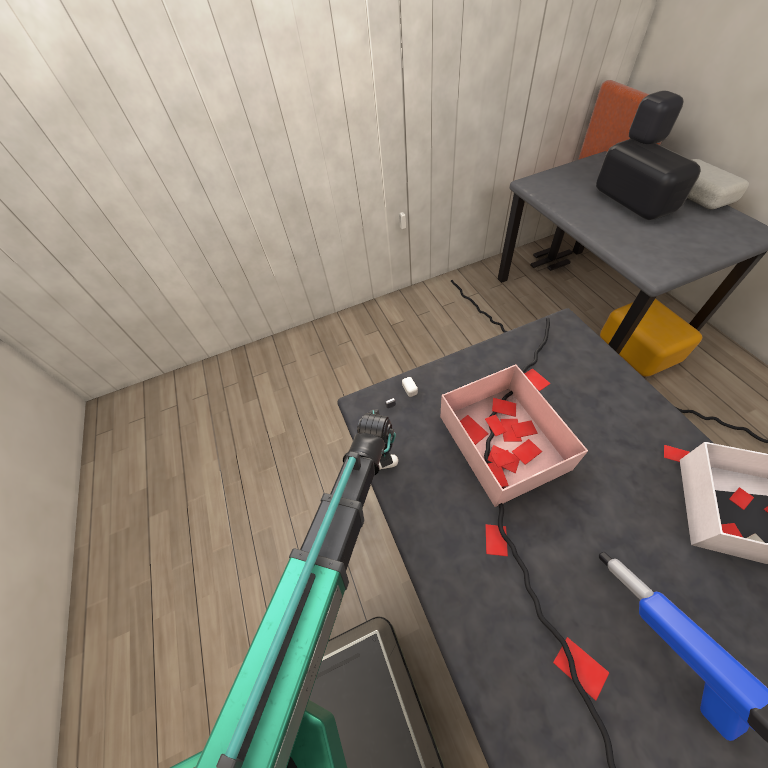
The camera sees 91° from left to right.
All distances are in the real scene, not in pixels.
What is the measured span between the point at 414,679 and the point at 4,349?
232.1 cm

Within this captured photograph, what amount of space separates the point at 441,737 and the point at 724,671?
1.010m

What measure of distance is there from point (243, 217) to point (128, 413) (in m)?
1.302

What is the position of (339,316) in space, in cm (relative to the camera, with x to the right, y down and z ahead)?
(-29.2, -44.3, 246.4)

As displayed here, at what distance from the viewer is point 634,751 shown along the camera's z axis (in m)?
0.695

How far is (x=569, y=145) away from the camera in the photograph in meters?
2.240

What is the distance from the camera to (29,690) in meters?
1.311

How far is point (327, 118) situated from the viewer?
164.6 cm

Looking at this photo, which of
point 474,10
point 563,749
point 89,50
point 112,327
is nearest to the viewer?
point 563,749

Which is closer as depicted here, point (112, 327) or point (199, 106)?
point (199, 106)

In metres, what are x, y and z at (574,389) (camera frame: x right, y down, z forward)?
(0.584, 0.017, 1.152)

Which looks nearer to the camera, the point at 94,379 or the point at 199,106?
the point at 199,106

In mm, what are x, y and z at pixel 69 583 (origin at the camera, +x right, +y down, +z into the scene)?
(-1373, 871, 1639)

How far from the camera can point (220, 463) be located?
6.305 ft

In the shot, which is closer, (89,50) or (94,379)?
(89,50)

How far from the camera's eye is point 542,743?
2.336 ft

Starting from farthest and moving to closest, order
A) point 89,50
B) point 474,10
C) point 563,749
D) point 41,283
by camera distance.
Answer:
1. point 41,283
2. point 474,10
3. point 89,50
4. point 563,749

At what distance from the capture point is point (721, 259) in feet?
4.988

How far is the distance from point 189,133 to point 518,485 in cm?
176.2

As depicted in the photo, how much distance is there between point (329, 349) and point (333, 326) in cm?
19.4

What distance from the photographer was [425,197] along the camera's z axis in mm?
2121

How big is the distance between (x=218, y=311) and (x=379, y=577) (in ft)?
5.368

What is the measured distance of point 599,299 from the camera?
7.675ft
